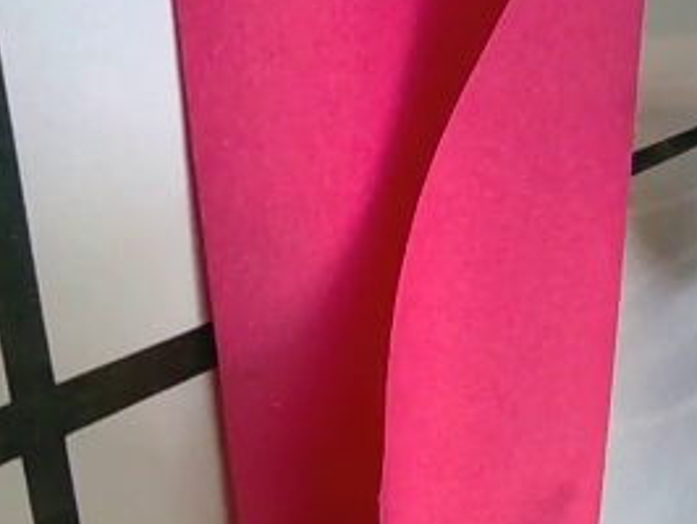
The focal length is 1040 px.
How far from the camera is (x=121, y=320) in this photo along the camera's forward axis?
0.264 ft

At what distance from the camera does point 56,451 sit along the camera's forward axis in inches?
2.97

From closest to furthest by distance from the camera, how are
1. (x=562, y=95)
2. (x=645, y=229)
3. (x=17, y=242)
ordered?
(x=17, y=242) < (x=562, y=95) < (x=645, y=229)

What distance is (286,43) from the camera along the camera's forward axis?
0.303 ft

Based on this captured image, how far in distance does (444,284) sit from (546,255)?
0.69 inches

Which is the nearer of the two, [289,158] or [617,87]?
[289,158]

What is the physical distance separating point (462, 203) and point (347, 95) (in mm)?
19

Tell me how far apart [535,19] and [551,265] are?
0.092 ft

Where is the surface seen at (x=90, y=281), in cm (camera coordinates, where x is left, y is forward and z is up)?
(1.9, 7.8, -0.1)

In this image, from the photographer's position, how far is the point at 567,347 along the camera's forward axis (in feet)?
0.410

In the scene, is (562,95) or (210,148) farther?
(562,95)

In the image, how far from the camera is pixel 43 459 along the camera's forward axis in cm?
7.5

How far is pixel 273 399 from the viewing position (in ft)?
0.306

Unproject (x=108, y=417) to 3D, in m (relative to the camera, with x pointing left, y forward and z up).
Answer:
(0.018, 0.080, -0.012)

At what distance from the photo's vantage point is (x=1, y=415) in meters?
0.072

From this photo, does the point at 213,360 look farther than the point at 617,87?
No

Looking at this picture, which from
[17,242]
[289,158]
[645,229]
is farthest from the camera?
[645,229]

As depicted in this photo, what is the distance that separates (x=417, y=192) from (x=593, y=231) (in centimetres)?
3.0

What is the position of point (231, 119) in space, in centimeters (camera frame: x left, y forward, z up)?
(1.0, 8.8, 1.2)

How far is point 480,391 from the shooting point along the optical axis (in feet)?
0.375

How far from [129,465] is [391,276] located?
0.035 metres

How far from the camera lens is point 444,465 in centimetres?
11.1
